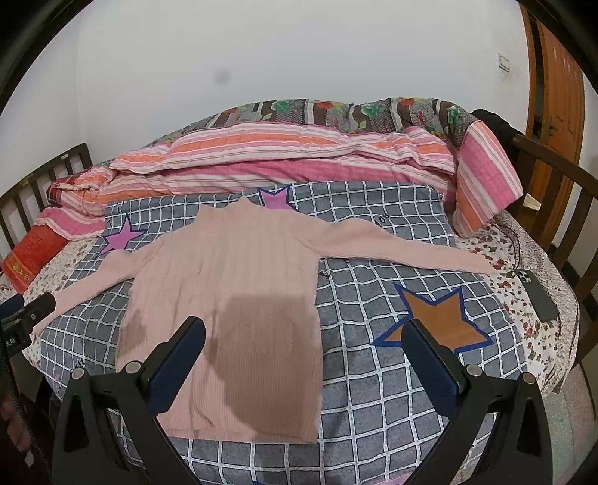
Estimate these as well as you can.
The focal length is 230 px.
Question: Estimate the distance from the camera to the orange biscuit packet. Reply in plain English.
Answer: I can't find the orange biscuit packet in this picture.

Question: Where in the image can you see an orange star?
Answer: [437, 317]

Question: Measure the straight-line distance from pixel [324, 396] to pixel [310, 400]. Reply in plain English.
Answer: The actual distance between pixel [324, 396] and pixel [310, 400] is close to 18 millimeters.

